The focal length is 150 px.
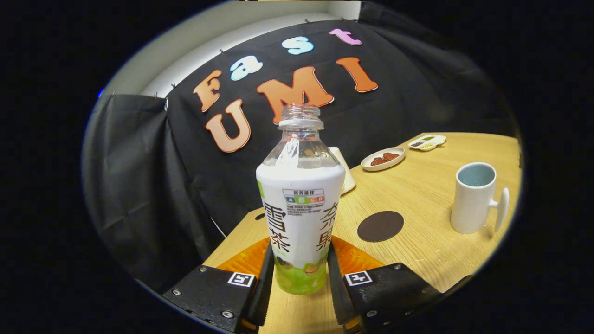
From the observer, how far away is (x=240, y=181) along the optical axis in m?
0.80

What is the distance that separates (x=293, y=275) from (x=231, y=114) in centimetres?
87.5

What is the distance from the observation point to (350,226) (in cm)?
29.0

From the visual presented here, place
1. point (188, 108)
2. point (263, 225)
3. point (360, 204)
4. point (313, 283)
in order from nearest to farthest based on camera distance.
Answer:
point (313, 283), point (360, 204), point (263, 225), point (188, 108)

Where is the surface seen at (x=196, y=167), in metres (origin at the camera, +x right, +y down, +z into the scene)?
(-0.660, -0.039, 0.804)

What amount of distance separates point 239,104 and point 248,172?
1.455 ft

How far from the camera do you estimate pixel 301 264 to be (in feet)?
0.32

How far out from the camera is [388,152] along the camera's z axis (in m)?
0.58

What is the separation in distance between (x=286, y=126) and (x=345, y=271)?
0.384 ft

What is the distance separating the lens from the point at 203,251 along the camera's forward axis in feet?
2.17

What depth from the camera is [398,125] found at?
67.3cm

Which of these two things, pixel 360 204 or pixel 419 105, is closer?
pixel 360 204

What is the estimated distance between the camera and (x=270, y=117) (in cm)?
71.3

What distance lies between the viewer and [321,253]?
0.10 meters

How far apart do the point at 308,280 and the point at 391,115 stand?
877 millimetres

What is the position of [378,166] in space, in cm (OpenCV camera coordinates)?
(27.9, -2.6, 49.5)

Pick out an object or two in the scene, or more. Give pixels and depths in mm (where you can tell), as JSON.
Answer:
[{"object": "cup", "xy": [473, 197]}, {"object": "bottle", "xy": [299, 208], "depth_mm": 82}, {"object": "table", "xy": [418, 194], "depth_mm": 271}]

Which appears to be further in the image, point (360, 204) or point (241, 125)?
point (241, 125)
